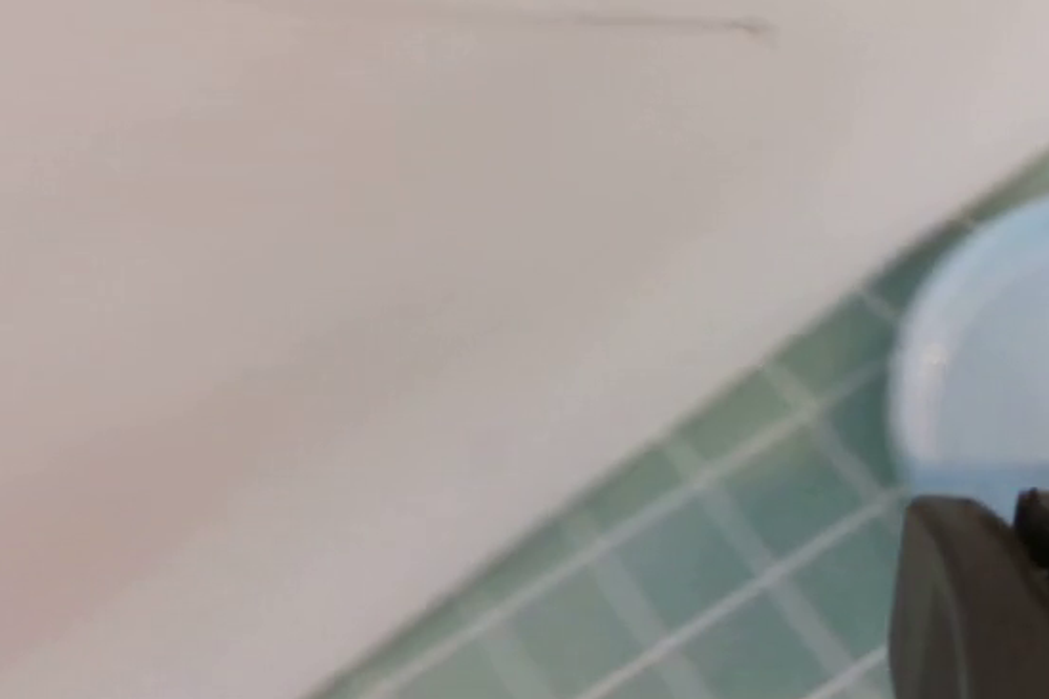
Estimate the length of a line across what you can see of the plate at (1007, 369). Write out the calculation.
Actual span ≈ 10.6 cm
Opposite edges: (1024, 207), (1024, 487)
Span in the image = 487 - 207 = 280 px
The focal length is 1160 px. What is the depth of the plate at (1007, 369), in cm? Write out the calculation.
Depth = focal length · actual span / span in the image = 1160 · 10.6 / 280 = 43.9 cm
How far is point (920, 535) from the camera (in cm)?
10.8
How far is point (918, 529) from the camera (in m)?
0.11
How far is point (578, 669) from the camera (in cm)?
42.2
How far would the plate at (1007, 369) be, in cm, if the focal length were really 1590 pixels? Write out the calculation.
Depth = focal length · actual span / span in the image = 1590 · 10.6 / 280 = 60.2 cm
